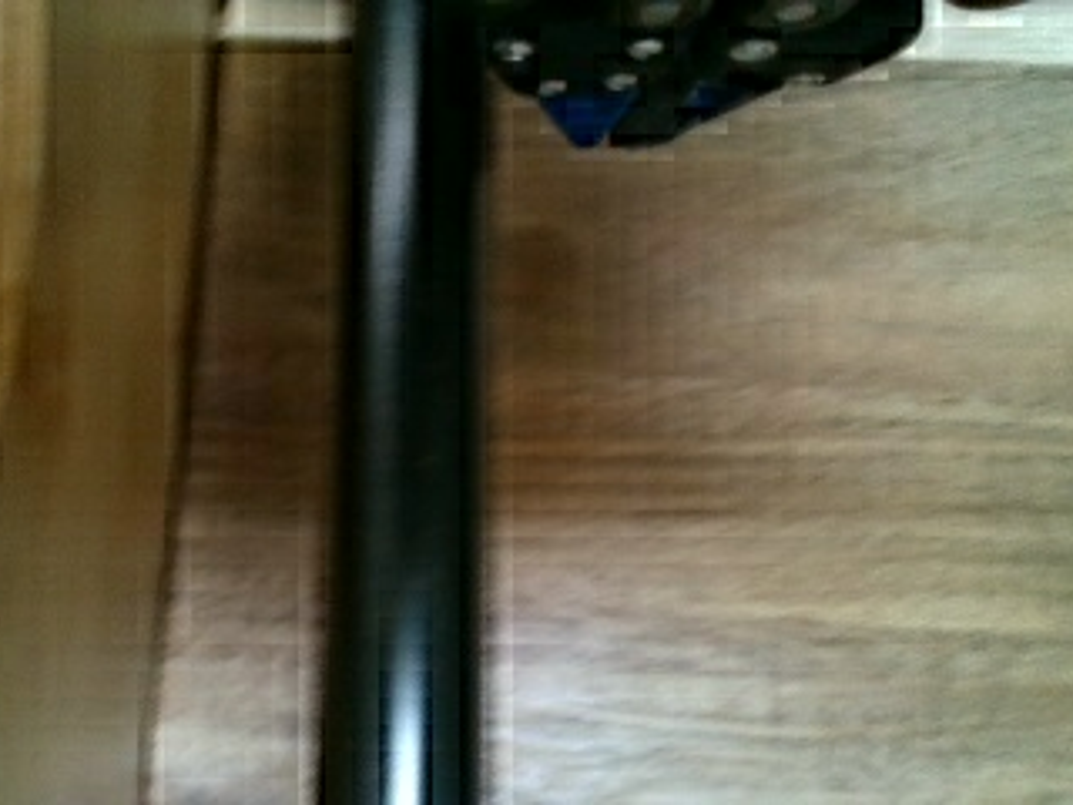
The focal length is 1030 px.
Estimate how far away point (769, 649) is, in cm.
18.9
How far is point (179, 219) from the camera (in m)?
0.197
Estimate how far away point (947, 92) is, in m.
0.215
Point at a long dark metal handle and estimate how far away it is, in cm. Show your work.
Location: (404, 608)
Edges: (343, 401), (481, 403)
Span in pixels = √((481 - 343)² + (403 - 401)²) = 138 px
Actual span ≈ 1.8 cm
Depth = focal length × actual span / span in pixels = 1030 × 1.8 / 138 = 13.4 cm
